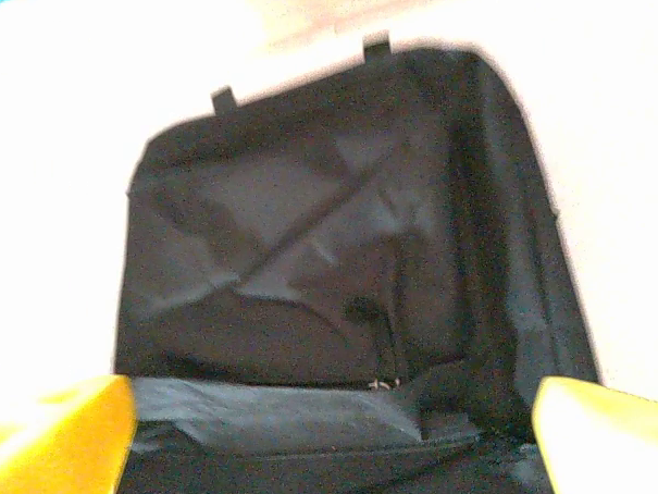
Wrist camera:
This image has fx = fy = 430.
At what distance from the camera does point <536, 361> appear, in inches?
8.5 inches
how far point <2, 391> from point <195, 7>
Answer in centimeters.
43.7 centimeters
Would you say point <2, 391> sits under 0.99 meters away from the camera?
Yes
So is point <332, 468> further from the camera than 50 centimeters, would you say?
No
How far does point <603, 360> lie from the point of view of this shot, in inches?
10.5 inches
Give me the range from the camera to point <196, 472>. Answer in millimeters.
273 millimeters
